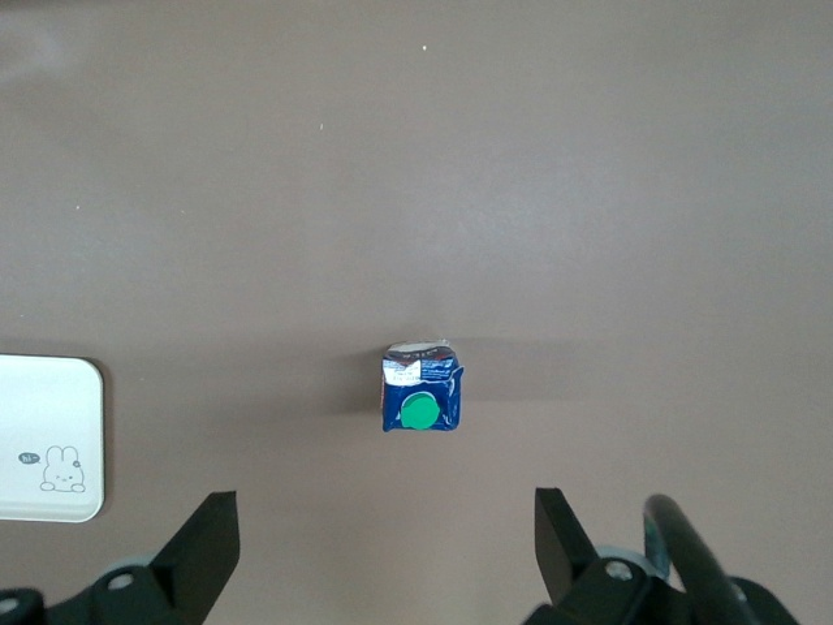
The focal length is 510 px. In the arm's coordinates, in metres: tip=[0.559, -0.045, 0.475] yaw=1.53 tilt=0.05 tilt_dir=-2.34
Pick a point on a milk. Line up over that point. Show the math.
Milk: at (419, 388)
Going straight down, the gripper lands at: (422, 332)
Gap right in the picture ≈ 0.001 m
Gap up in the picture ≈ -0.028 m
Picture right, in the arm's axes = (cos(yaw), sin(yaw)) = (cos(1.53), sin(1.53)) = (0.041, 0.999)
Picture up, in the arm's axes = (-sin(yaw), cos(yaw)) = (-0.999, 0.041)
Move = gap right · picture right + gap up · picture up = 0.001 · (0.041, 0.999) + (-0.028) · (-0.999, 0.041) = (0.028, 0.000) m
Target = tip + move = (0.559, -0.045) + (0.028, 0.000) = (0.587, -0.045) m
Length of the move = √(0.028² + 0.000²) = 0.028 m
Lined up before the move (within 0.02 m)? 0.028 ≥ 0.02, so no
